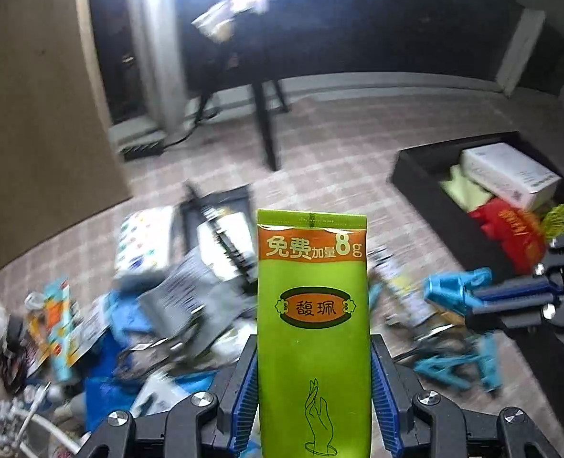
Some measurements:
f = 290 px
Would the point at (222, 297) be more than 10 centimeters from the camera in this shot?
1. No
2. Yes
2
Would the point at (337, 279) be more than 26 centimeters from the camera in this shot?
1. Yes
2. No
2
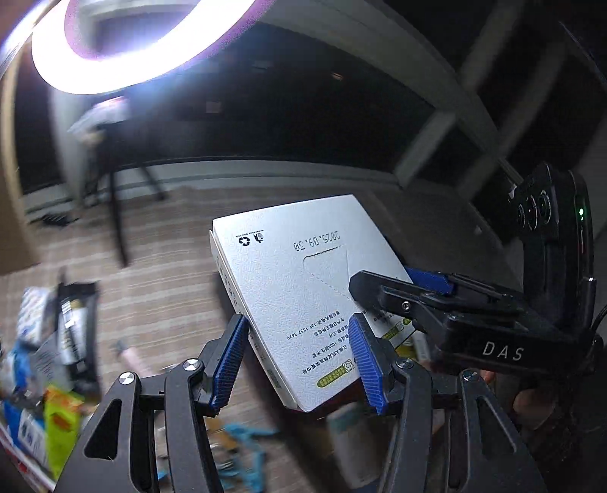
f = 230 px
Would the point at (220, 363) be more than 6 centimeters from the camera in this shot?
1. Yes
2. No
1
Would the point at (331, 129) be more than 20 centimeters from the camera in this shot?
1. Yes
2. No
1
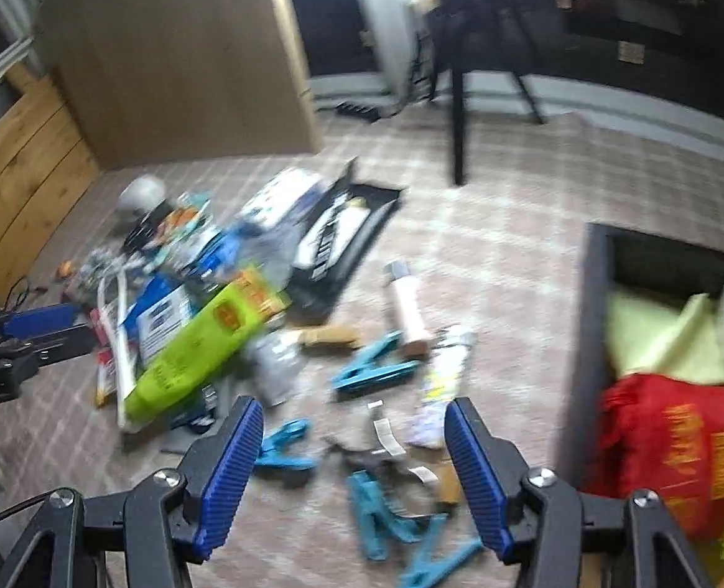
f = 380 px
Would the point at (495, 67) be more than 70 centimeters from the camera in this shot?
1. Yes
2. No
2
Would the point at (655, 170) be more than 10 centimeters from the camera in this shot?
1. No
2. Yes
2
